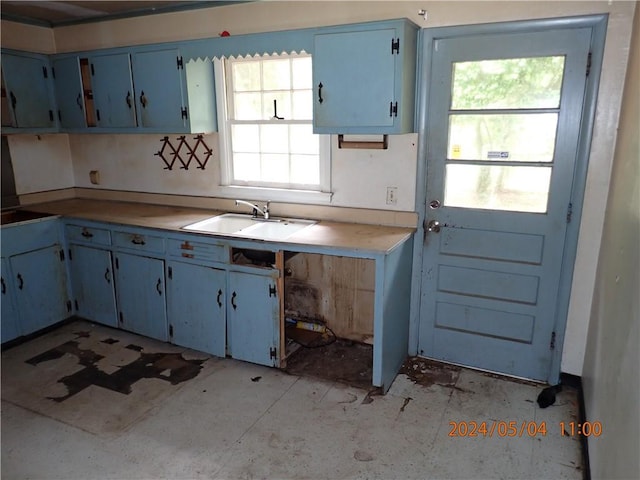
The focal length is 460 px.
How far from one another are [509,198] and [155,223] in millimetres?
2394

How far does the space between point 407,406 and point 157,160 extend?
9.22ft

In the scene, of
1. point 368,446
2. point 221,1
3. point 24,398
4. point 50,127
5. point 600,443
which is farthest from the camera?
point 50,127

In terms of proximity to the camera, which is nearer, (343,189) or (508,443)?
(508,443)

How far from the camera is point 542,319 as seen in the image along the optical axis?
2803 millimetres

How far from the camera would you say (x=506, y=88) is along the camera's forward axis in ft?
8.61

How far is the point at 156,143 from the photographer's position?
12.8 feet

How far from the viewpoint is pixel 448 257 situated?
2.98 m

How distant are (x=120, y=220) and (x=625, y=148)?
319cm

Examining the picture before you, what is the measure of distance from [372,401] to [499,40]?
2.20 meters

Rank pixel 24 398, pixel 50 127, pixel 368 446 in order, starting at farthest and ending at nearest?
pixel 50 127 > pixel 24 398 > pixel 368 446

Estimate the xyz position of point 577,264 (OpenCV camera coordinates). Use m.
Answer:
(1.49, 0.14, 2.66)

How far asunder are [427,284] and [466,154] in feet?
2.90

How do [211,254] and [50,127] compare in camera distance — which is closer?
[211,254]

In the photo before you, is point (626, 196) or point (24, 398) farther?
point (24, 398)

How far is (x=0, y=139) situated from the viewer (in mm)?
3789

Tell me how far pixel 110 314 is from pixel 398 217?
235 cm

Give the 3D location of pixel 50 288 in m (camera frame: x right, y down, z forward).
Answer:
(-2.13, 0.38, 3.63)

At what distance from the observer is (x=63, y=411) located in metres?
2.63

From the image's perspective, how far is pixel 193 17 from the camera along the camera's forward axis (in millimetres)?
3457

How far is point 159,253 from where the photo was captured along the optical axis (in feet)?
10.7

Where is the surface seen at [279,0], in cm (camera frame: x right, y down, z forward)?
(-28, -163, 312)

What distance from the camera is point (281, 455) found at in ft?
7.50
